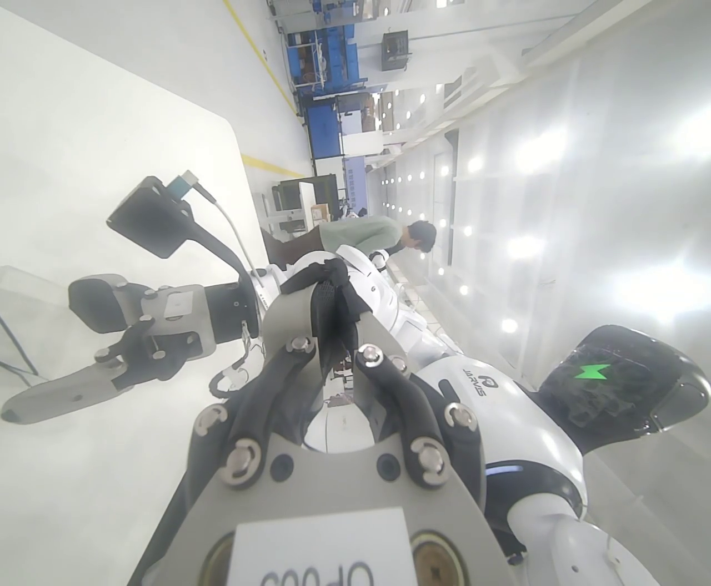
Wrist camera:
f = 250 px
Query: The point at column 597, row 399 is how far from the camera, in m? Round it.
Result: 0.5 m.
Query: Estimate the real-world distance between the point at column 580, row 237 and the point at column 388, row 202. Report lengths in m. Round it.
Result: 4.1 m.
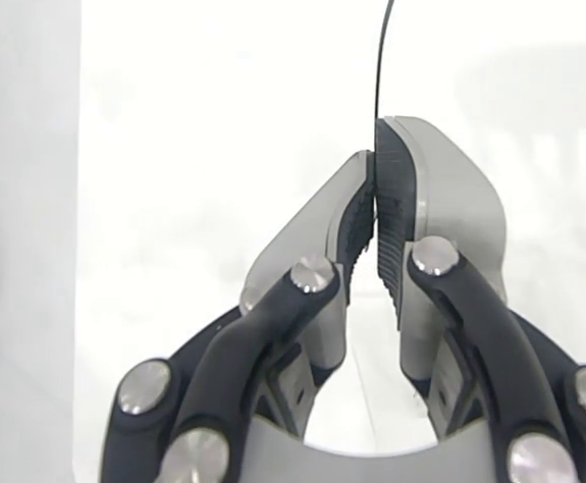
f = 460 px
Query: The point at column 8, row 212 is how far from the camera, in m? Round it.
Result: 2.0 m.
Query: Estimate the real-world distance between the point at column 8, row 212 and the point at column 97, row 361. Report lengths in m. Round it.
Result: 1.8 m.
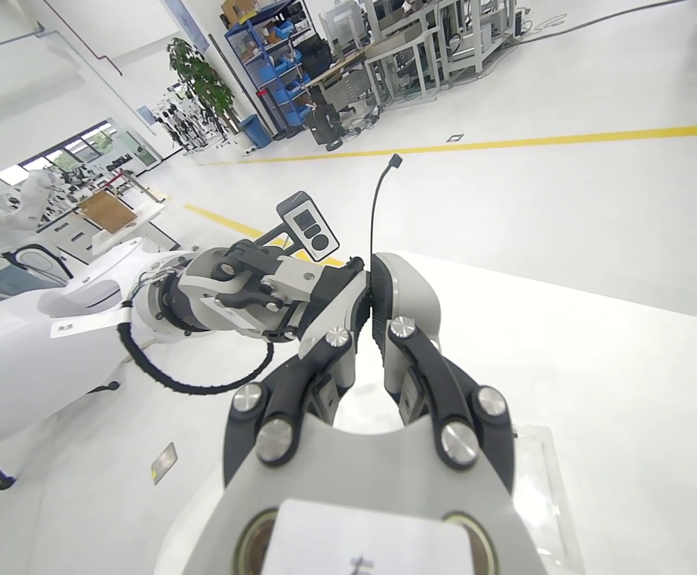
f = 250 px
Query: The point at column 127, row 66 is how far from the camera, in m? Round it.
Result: 4.7 m.
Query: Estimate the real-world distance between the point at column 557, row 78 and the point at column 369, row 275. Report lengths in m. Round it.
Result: 3.3 m.
